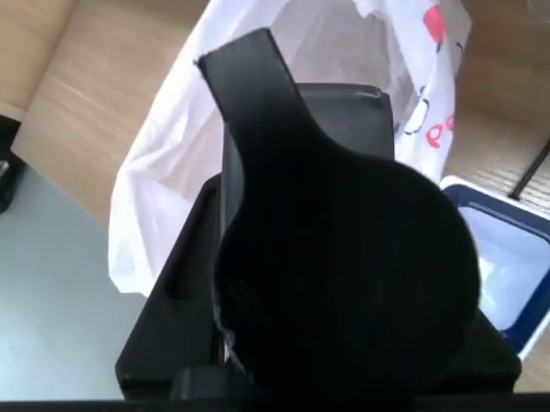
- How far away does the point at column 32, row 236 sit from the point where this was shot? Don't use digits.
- one hundred fifty-five centimetres
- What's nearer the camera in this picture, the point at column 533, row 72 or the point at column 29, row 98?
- the point at column 533, row 72
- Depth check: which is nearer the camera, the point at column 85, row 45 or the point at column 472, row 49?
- the point at column 472, row 49
